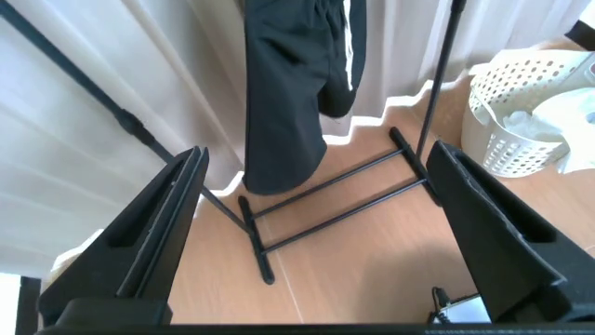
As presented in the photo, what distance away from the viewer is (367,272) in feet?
3.809

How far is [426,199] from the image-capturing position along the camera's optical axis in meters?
1.243

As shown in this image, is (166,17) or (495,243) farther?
(166,17)

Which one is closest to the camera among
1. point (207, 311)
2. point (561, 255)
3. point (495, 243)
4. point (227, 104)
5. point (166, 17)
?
point (561, 255)

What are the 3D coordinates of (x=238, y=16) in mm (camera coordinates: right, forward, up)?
(-136, 758, 368)

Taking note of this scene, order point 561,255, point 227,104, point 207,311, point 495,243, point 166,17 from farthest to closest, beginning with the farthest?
point 207,311
point 227,104
point 166,17
point 495,243
point 561,255

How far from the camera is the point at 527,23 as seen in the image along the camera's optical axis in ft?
4.262

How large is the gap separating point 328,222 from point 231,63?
0.730 m

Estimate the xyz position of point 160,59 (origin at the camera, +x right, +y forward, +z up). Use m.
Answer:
(-0.351, 0.807, 0.279)

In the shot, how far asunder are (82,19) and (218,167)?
0.723 metres

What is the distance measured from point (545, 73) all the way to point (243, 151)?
1.172 meters

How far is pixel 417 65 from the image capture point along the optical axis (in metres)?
1.248

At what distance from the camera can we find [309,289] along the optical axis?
3.866ft

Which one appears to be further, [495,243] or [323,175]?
[323,175]

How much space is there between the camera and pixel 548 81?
114.1 cm

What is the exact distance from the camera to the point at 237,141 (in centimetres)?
116.4

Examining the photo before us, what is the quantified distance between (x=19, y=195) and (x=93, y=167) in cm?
25.4

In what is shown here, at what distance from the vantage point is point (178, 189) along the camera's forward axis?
0.171m

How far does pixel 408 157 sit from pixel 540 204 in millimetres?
504

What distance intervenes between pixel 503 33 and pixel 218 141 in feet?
4.136

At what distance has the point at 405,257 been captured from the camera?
3.798 ft

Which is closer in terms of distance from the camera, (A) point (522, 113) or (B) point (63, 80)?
(B) point (63, 80)

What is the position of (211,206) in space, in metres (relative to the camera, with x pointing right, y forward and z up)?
(-0.390, 1.457, -0.194)
